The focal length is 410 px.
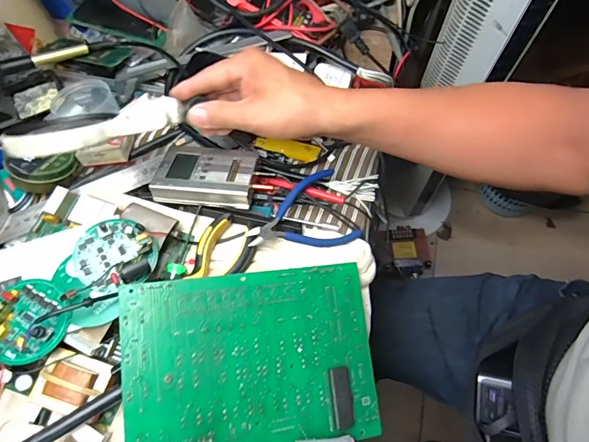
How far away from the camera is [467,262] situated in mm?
1173

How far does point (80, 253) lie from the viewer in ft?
1.239

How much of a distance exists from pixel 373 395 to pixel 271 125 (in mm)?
266

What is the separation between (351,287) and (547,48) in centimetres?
122.4

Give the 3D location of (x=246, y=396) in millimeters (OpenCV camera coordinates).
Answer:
(-42, 152, 353)

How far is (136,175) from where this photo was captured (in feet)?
1.531

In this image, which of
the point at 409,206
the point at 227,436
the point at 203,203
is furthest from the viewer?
the point at 409,206

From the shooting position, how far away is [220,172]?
42.9 centimetres

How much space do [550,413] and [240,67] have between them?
16.34 inches

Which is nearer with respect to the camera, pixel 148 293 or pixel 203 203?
pixel 148 293

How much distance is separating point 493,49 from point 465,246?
67.2 cm

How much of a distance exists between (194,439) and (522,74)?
52.79 inches

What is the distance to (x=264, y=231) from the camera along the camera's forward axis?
1.344ft

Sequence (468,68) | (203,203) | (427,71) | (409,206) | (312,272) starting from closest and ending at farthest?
1. (312,272)
2. (203,203)
3. (468,68)
4. (427,71)
5. (409,206)

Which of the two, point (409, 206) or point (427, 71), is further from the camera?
point (409, 206)

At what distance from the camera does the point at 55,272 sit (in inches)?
14.82

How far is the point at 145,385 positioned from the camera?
13.16 inches

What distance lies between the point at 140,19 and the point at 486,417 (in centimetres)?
60.4

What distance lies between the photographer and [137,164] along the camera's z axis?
481 mm

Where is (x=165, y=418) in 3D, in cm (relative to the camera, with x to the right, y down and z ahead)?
(-10.5, 16.1, 33.3)

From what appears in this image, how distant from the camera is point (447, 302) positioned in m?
0.533

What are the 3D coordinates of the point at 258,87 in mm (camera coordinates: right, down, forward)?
(-31, -115, 350)

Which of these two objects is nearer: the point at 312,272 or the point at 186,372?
the point at 186,372
